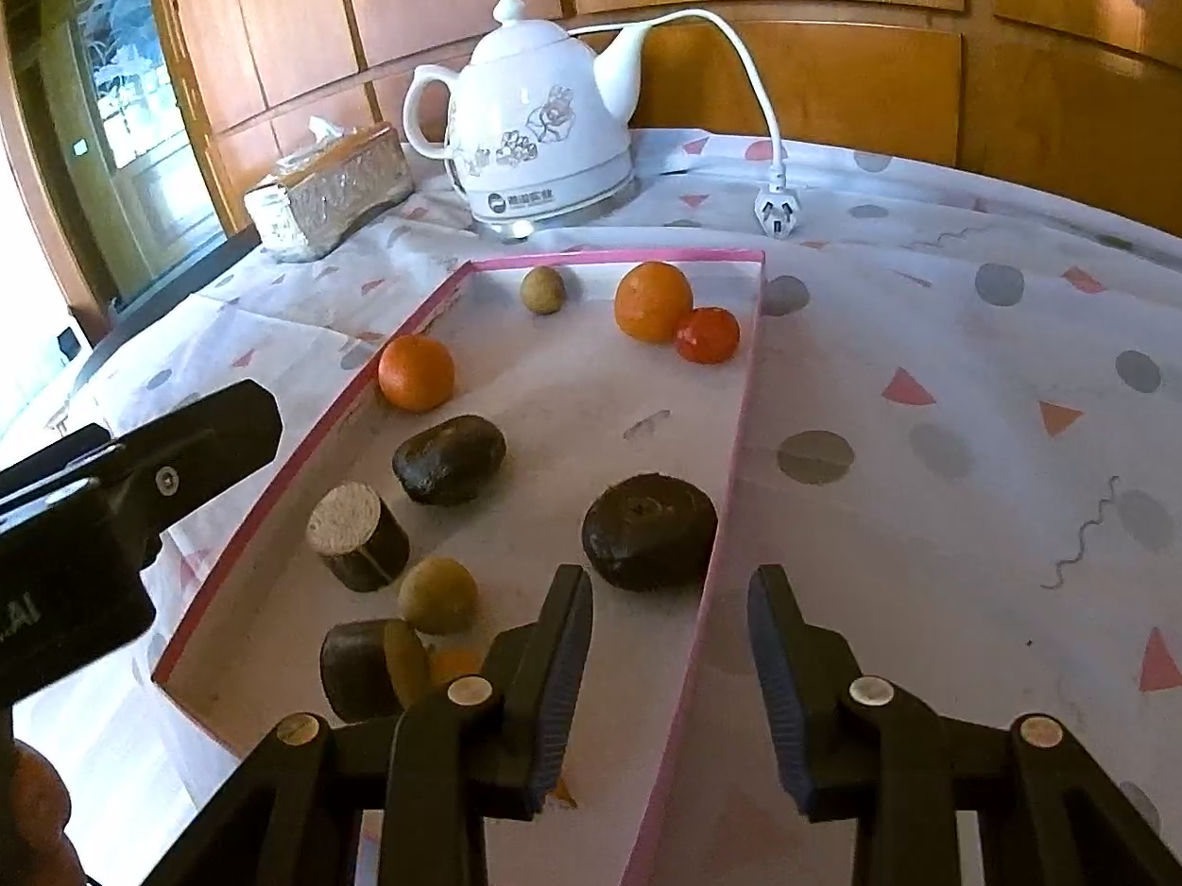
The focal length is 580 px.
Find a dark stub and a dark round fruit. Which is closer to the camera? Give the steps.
Dark stub: at (358, 669), depth ~ 14.0 cm
Dark round fruit: at (649, 532), depth ~ 17.5 cm
Compare the depths: 14.0 < 17.5
Closer to the camera: dark stub
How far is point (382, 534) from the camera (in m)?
0.189
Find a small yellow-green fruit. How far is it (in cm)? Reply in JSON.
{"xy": [436, 593], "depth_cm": 16.9}
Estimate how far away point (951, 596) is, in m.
0.174
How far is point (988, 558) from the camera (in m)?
0.183
